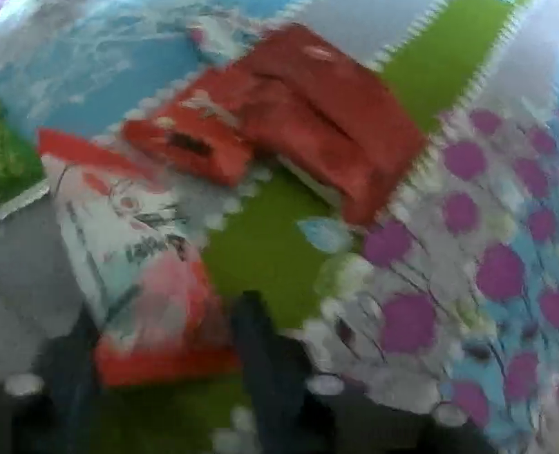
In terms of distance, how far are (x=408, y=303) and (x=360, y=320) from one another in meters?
0.02

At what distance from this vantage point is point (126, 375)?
0.328 feet

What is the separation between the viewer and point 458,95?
0.20 meters

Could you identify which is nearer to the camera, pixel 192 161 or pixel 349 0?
pixel 192 161

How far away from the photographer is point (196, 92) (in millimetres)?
151

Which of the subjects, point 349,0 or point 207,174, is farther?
point 349,0

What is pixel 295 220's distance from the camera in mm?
148

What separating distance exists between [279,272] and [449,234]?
0.228ft

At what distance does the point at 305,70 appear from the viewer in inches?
5.88

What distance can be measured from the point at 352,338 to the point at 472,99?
0.14 meters

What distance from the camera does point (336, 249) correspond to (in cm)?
14.5

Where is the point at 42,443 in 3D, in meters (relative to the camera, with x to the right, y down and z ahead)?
(-0.040, 0.041, 0.061)

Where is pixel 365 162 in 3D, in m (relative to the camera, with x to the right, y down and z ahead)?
(0.030, -0.021, 0.144)

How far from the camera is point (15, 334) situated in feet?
0.37

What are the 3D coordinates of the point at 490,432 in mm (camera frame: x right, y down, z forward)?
(76, 68, 119)

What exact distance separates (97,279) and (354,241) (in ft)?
0.28

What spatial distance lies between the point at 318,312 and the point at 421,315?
3.7 centimetres

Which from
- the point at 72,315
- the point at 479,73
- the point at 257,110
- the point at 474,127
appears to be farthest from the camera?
the point at 479,73

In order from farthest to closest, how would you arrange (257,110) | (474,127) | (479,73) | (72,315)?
(479,73) > (474,127) > (257,110) > (72,315)

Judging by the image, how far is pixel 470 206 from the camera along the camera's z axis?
0.16 metres

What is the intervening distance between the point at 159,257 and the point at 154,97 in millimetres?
86

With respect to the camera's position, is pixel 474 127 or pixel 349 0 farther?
pixel 349 0

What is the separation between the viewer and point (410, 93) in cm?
19.0
